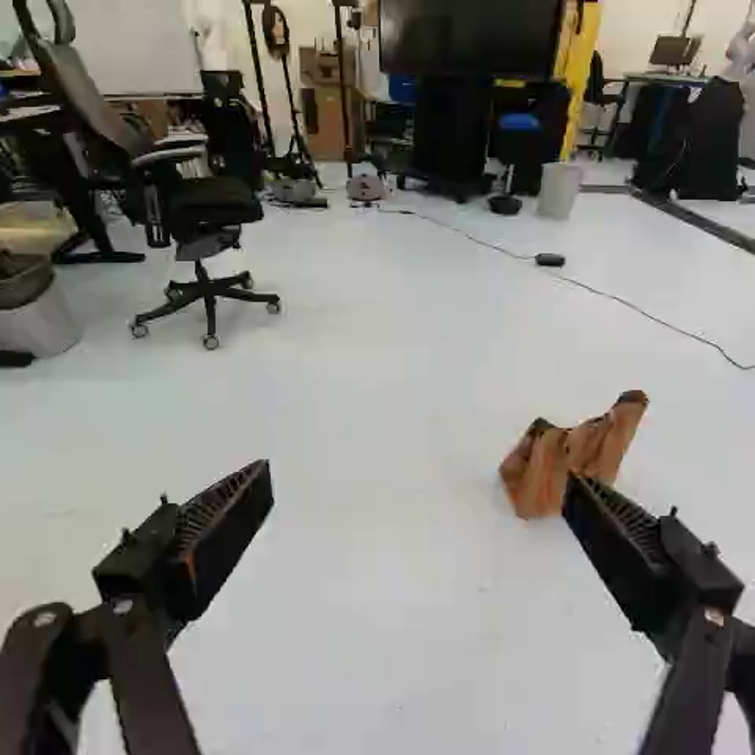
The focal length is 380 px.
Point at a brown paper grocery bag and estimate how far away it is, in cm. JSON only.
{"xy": [589, 449], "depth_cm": 104.0}
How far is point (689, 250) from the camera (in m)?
2.911
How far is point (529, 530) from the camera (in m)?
1.094
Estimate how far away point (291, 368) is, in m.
1.658
